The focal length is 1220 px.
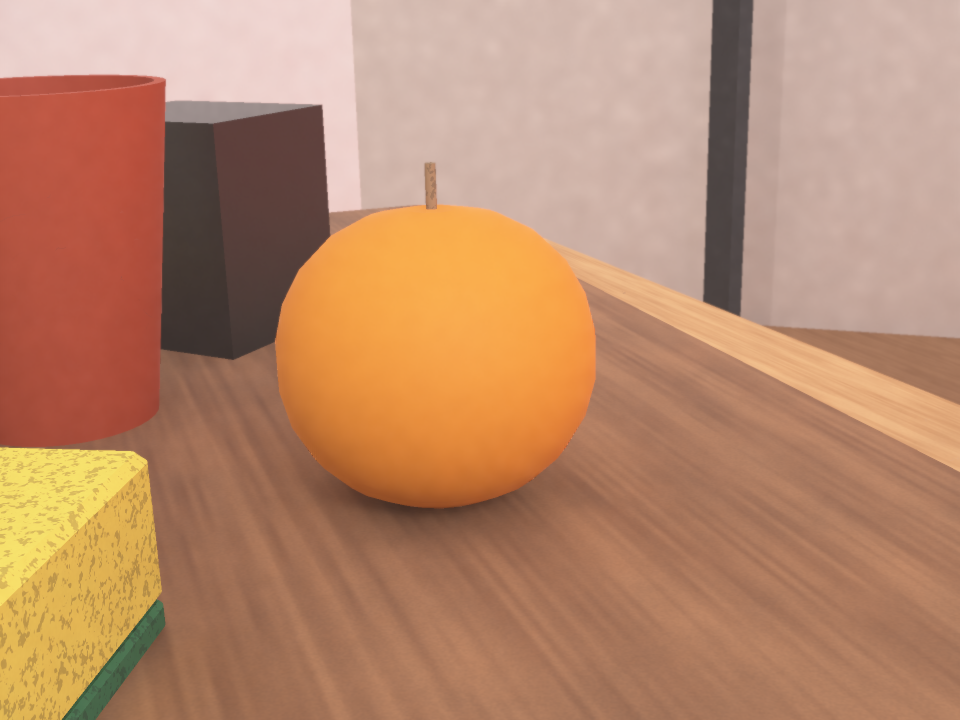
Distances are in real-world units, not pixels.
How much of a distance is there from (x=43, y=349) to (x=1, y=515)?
5.04 inches

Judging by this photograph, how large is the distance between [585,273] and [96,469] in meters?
0.316

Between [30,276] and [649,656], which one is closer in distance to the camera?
[649,656]

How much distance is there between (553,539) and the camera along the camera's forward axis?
267mm

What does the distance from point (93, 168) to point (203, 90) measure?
528 mm

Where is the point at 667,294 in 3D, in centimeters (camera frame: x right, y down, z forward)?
(7.2, -2.5, 47.0)

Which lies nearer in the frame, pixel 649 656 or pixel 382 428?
pixel 649 656

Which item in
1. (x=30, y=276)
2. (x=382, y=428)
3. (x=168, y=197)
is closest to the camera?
(x=382, y=428)

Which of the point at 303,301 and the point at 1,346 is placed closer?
the point at 303,301

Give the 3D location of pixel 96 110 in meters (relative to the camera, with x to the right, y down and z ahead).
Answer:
(-0.095, -0.062, 0.302)

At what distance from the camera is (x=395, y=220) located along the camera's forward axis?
26.7cm

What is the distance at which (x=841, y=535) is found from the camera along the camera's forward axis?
10.44 inches

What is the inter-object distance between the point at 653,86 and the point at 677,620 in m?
2.696

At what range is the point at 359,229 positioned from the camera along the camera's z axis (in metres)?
0.268

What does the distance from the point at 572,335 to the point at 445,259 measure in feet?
0.107

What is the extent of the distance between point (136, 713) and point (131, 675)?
1.3 centimetres

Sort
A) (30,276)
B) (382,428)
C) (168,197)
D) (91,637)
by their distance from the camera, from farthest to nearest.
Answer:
(168,197) → (30,276) → (382,428) → (91,637)

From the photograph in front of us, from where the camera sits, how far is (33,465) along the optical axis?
217 millimetres

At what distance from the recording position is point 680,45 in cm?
277.0

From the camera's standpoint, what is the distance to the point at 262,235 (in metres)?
0.405

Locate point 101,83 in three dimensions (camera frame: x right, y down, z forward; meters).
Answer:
(-0.110, -0.080, 0.354)

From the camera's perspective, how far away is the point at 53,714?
0.618ft

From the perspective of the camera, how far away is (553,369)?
0.844ft
